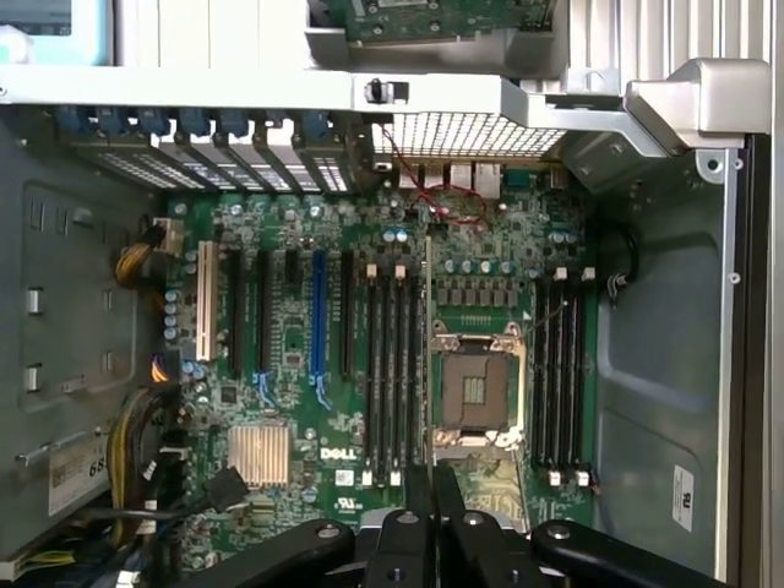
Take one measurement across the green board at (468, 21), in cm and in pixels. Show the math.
Actual span ≈ 15.0 cm
Endpoints: (332, 21), (550, 21)
Apparent span = 550 - 332 = 218 px
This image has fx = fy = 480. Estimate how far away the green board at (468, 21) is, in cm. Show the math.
Depth = focal length · actual span / apparent span = 480 · 15.0 / 218 = 33.0 cm
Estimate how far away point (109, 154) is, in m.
0.262
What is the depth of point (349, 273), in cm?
35.4
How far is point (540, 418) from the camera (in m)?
0.359
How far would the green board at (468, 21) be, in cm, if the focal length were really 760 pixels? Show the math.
Depth = focal length · actual span / apparent span = 760 · 15.0 / 218 = 52.3 cm
